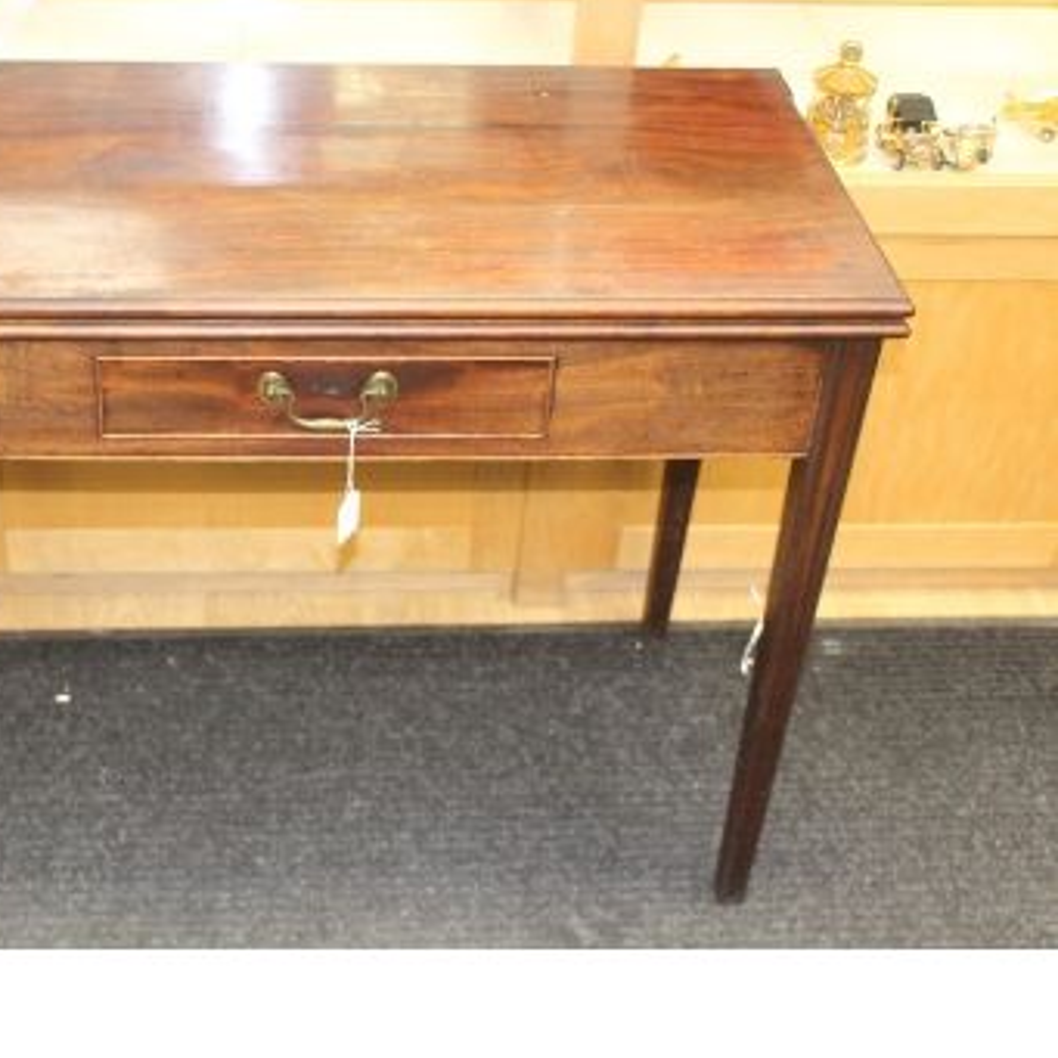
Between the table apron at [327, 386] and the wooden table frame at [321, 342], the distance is 0.04 m.
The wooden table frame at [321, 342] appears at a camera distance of 2.04 m.
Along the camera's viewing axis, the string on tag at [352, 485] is 2.21 m out.
